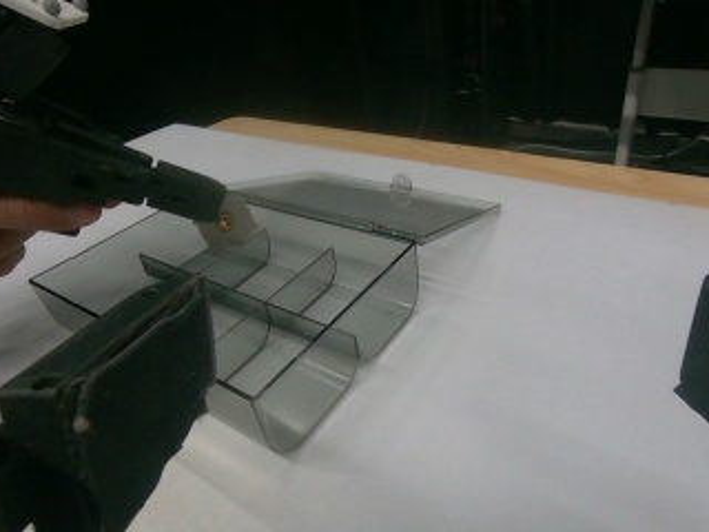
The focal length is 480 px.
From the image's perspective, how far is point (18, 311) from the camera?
34.2cm

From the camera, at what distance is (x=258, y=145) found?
0.56m

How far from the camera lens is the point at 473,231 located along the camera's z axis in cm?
33.9

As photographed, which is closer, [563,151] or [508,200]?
[508,200]

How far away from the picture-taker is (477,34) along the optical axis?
1733 millimetres

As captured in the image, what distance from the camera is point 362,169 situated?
0.46m

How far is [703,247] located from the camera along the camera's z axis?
11.18 inches

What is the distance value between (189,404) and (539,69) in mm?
2223

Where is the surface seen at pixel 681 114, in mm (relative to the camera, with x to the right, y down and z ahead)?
(1023, -475, 1411)

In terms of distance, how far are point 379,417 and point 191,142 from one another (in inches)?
18.63

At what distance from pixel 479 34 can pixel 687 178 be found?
61.21 inches

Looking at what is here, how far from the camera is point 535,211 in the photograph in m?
0.35

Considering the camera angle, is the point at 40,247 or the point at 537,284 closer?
the point at 537,284

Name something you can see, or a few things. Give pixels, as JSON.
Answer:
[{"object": "box", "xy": [262, 300]}]

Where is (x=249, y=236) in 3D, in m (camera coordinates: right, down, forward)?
(-0.067, -0.019, 0.318)

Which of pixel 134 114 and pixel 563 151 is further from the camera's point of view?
pixel 563 151

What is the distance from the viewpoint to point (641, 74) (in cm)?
140.7

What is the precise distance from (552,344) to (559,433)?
0.05 meters
